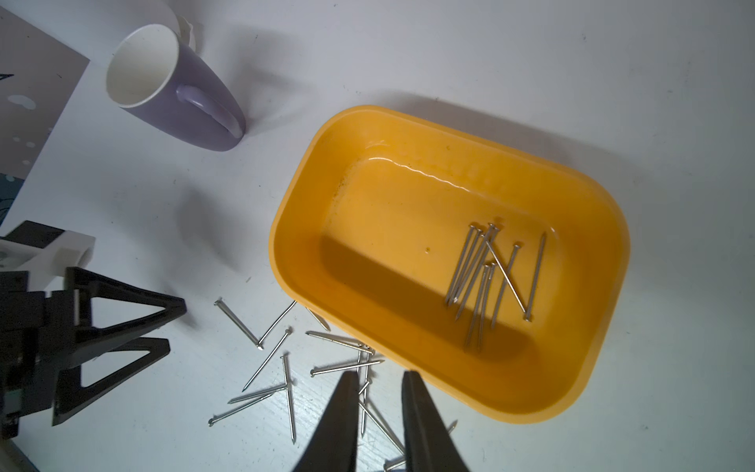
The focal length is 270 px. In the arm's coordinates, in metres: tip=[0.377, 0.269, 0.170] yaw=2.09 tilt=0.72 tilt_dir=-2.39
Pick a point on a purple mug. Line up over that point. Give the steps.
Purple mug: at (145, 81)
Going straight down, the gripper lands at: (412, 334)
Error right in the picture ≈ -0.253 m
Error up in the picture ≈ 0.223 m
Picture right, in the arm's axes = (cos(yaw), sin(yaw)) = (cos(2.09), sin(2.09)) = (-0.496, 0.868)
Picture up, in the arm's axes = (-sin(yaw), cos(yaw)) = (-0.868, -0.496)
Move = error right × picture right + error up × picture up = -0.253 × (-0.496, 0.868) + 0.223 × (-0.868, -0.496) = (-0.068, -0.330) m
Target = tip + move = (0.377, 0.269) + (-0.068, -0.330) = (0.309, -0.061) m
Distance to move = √((-0.068)² + (-0.330)²) = 0.337 m
Lined up before the move (within 0.02 m)? 0.337 ≥ 0.02, so no
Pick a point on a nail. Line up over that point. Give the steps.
Nail: at (218, 303)
Going straight down, the gripper lands at: (412, 334)
Error right in the picture ≈ -0.211 m
Error up in the picture ≈ 0.022 m
Picture right, in the arm's axes = (cos(yaw), sin(yaw)) = (cos(2.09), sin(2.09)) = (-0.496, 0.868)
Picture up, in the arm's axes = (-sin(yaw), cos(yaw)) = (-0.868, -0.496)
Move = error right × picture right + error up × picture up = -0.211 × (-0.496, 0.868) + 0.022 × (-0.868, -0.496) = (0.086, -0.194) m
Target = tip + move = (0.377, 0.269) + (0.086, -0.194) = (0.463, 0.075) m
Distance to move = √(0.086² + (-0.194)²) = 0.212 m
Lined up before the move (within 0.02 m)? 0.212 ≥ 0.02, so no
